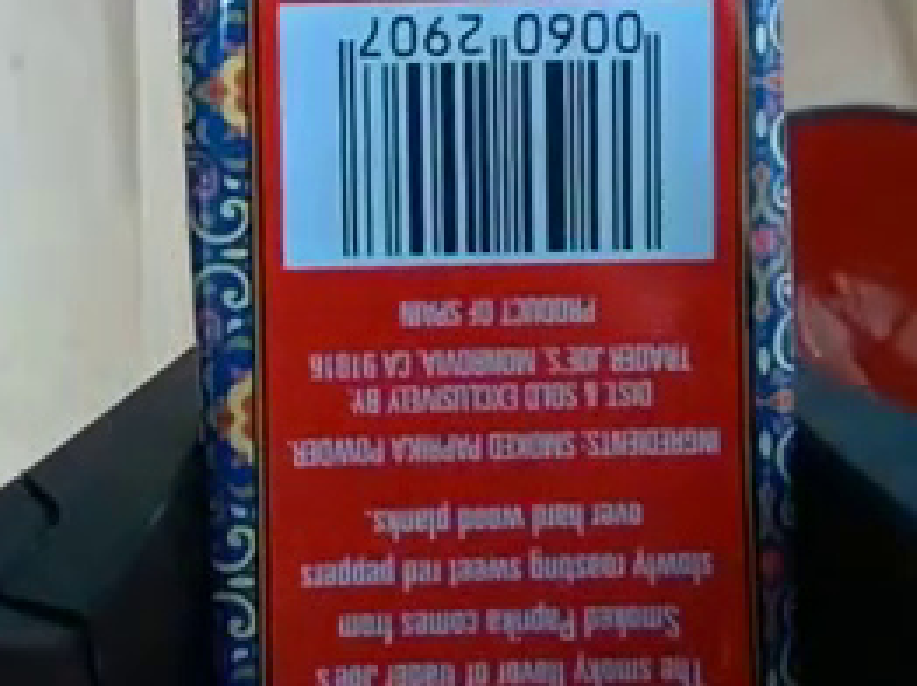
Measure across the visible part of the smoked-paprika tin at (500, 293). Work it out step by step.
Real size ≈ 4.0 cm
Edges: (196, 300), (787, 288)
Size in pixels = √((787 - 196)² + (300 - 288)²) = 591 px
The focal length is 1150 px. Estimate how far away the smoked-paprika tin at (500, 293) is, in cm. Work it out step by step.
Distance = focal length × real size / size in pixels = 1150 × 4.0 / 591 = 7.8 cm
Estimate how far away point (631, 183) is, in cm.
7.6
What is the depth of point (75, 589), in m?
0.061
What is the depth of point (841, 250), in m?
0.223
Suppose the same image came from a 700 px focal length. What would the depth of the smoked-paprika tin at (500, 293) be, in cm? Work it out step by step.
Distance = focal length × real size / size in pixels = 700 × 4.0 / 591 = 4.7 cm
